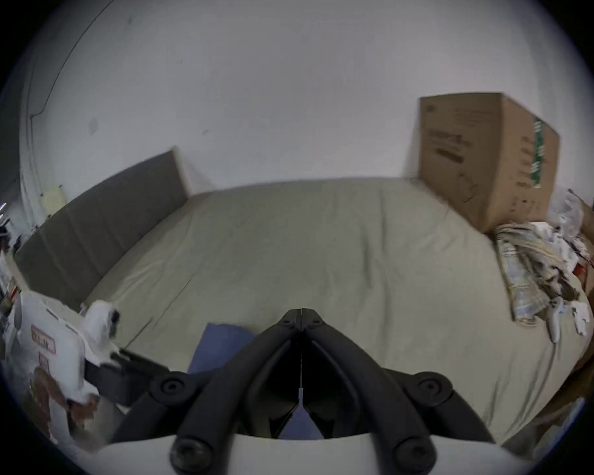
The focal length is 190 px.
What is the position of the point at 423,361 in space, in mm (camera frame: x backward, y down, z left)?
(-213, 205, -206)

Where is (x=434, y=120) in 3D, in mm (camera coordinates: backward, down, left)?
(-620, -569, -670)

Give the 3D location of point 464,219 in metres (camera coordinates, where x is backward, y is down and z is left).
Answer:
(-0.518, -0.067, -0.640)

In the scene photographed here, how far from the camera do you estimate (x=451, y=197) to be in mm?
617

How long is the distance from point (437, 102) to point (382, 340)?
0.991m

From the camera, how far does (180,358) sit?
26.3cm

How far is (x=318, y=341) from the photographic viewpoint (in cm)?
7.7

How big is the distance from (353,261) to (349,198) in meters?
0.384

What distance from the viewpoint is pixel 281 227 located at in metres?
0.615

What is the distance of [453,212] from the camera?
1.847 feet

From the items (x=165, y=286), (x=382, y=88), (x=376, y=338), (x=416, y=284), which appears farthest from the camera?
(x=382, y=88)

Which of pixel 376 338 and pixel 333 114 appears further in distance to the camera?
pixel 333 114

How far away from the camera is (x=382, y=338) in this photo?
26.6cm

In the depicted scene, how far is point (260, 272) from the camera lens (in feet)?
1.467

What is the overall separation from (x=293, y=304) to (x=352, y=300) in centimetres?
11.7

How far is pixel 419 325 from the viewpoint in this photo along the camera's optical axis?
0.269m

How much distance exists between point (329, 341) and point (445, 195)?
0.929m

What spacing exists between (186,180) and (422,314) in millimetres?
1402

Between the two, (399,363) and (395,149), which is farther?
(395,149)

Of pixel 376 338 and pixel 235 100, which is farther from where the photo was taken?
pixel 235 100

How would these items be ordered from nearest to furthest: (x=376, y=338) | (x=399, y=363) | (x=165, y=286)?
(x=399, y=363)
(x=376, y=338)
(x=165, y=286)

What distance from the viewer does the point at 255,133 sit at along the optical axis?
91.8 cm

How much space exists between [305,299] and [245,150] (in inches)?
36.79
